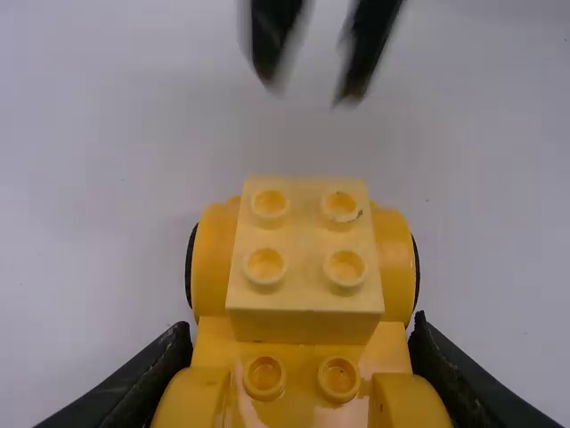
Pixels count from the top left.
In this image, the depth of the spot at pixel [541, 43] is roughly 22.9 cm.
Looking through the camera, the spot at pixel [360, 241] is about 7.6 cm away.
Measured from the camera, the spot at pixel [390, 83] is 19.0 cm away.
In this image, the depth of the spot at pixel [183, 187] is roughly 13.7 cm.
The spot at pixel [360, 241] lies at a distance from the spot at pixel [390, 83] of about 14.3 cm.
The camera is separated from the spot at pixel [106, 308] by 10.6 cm.
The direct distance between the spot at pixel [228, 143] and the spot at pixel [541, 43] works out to 22.4 cm.
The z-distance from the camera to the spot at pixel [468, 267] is 12.2 cm.
